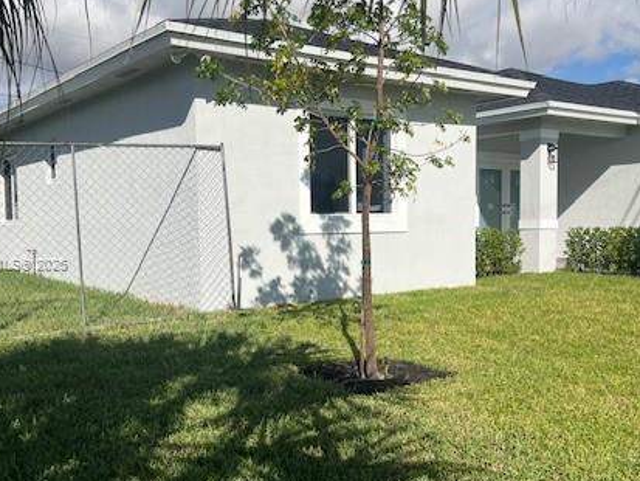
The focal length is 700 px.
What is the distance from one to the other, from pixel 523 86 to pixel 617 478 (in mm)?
9219

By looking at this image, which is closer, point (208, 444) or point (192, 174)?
point (208, 444)

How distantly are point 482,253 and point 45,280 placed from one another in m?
8.71

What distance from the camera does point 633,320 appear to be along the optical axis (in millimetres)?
8499

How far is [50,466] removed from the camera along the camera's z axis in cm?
389

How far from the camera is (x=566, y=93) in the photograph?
1612 cm

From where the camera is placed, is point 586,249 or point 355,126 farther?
point 586,249

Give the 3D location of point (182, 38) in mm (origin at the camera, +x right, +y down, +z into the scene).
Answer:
(-1622, -2380, 8449)

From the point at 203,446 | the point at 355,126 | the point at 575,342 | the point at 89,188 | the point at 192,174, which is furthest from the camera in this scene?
the point at 89,188

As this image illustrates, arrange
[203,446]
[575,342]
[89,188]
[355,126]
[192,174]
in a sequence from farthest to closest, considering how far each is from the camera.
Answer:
[89,188], [192,174], [575,342], [355,126], [203,446]

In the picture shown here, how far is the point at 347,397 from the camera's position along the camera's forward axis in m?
5.22

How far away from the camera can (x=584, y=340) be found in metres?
7.33

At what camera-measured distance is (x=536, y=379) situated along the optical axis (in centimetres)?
571

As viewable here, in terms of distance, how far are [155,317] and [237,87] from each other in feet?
12.9

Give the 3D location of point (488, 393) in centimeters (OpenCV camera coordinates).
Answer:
(129, 117, 528)

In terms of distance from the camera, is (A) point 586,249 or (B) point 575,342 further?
(A) point 586,249

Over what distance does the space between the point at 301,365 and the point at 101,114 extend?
7.28 meters

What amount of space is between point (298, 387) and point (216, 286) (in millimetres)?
4120

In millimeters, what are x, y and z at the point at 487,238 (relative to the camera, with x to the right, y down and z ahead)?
(3264, -42, 13589)

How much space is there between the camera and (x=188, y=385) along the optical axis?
5503 mm

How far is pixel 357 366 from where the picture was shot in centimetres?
598

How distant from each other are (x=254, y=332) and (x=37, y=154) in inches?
384

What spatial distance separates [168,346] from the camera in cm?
707
